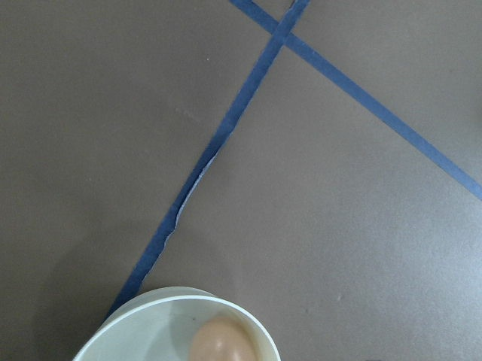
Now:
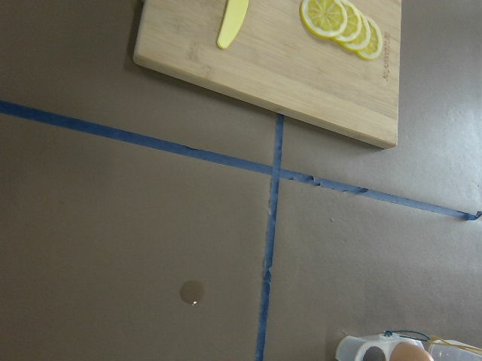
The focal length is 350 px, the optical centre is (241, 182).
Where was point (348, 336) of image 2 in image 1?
out of view
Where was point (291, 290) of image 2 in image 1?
out of view
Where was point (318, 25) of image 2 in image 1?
out of view
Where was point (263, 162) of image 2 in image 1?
out of view
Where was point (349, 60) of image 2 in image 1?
out of view
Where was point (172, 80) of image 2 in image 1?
out of view
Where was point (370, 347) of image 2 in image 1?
out of view
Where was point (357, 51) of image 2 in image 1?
out of view
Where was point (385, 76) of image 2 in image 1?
out of view
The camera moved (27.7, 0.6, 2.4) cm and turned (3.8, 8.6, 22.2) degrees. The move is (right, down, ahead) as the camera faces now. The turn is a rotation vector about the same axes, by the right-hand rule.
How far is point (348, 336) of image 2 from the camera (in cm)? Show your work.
Same point in image 1: out of view, so can't triangulate
Depth by eye ≈ 39.7 cm
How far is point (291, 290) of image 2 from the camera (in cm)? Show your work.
Same point in image 1: out of view, so can't triangulate
Depth by eye ≈ 37.3 cm
